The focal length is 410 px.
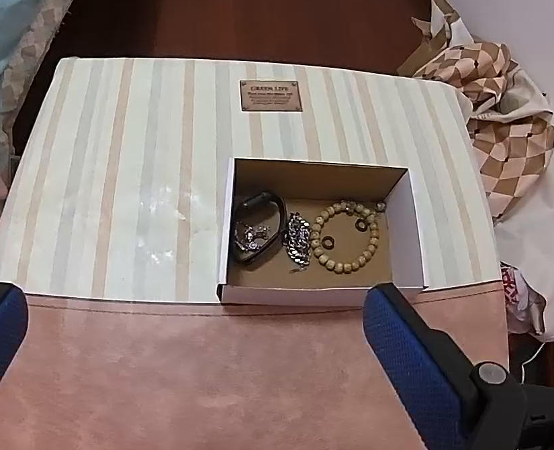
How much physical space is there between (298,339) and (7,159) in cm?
42.9

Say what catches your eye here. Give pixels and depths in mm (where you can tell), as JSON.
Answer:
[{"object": "brown label plate", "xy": [269, 97], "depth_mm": 494}, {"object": "checked cloth", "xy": [506, 125], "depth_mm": 816}, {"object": "silver chain", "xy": [297, 238]}, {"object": "white cardboard box", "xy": [414, 220], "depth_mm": 374}, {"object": "wooden bead bracelet", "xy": [347, 238]}, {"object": "black watch", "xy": [262, 228], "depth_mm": 422}]

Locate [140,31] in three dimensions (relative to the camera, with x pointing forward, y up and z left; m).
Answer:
(1.116, 0.596, 0.409)

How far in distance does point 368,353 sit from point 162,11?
1.21 metres

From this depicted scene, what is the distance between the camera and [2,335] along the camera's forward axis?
8.4 centimetres

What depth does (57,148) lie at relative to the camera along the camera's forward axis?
16.80 inches

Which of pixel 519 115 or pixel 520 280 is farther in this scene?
pixel 519 115

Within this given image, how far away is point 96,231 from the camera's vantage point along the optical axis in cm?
39.7

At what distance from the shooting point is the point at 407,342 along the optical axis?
9.5 centimetres

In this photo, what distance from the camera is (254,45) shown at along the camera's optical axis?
3.750 feet

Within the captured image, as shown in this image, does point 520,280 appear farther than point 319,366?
Yes

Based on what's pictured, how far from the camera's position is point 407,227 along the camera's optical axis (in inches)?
15.31

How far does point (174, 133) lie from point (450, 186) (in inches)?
13.41

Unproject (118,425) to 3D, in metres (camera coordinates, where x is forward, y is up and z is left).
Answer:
(0.327, -0.190, 0.133)

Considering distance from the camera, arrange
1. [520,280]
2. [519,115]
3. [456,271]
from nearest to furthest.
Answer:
[456,271]
[520,280]
[519,115]

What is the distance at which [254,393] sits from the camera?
0.36 metres

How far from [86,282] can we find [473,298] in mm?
411

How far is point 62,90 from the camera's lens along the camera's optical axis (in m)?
0.46
